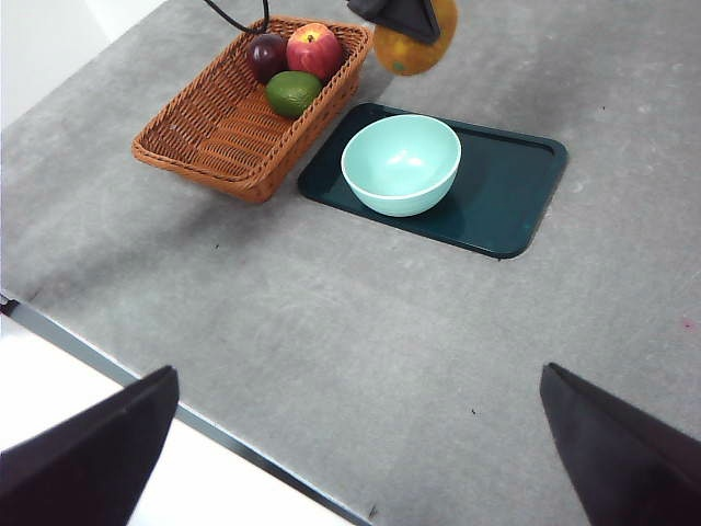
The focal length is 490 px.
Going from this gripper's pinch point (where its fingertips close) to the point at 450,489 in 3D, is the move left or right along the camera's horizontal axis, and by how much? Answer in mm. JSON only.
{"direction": "right", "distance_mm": 66}

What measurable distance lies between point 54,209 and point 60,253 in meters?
0.083

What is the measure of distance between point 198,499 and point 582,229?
0.412 meters

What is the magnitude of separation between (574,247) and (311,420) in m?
0.286

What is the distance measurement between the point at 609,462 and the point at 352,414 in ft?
1.090

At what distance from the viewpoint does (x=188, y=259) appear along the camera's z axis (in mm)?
541

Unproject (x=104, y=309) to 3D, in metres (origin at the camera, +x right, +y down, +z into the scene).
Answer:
(-0.267, 0.050, 0.521)

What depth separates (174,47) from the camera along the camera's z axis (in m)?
0.811

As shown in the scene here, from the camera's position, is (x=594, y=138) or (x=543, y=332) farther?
(x=594, y=138)

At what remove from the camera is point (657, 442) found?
0.084m

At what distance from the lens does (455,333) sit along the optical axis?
435 millimetres

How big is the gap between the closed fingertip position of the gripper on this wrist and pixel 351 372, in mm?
316

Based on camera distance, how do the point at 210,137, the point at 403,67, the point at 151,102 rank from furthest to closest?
the point at 151,102 > the point at 210,137 > the point at 403,67

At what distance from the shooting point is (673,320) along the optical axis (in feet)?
1.336

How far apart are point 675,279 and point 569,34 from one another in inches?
14.99

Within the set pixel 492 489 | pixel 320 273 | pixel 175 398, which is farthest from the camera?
pixel 320 273

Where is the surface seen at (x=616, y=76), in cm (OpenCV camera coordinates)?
(30.3, -21.9, 58.6)

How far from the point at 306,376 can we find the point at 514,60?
479 millimetres

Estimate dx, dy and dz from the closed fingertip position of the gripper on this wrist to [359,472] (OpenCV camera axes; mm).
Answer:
(-1, 134, 260)

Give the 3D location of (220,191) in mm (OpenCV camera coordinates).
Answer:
(-154, -78, 549)

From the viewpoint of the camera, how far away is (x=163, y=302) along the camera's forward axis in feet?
1.681

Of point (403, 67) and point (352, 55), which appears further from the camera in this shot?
point (352, 55)

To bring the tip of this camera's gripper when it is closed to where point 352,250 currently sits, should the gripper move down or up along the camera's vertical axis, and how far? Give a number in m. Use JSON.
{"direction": "up", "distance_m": 0.041}

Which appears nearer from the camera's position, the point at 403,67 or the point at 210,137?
the point at 403,67

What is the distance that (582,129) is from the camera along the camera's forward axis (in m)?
0.547

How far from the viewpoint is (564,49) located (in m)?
0.630

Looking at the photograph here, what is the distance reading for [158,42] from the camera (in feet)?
2.724
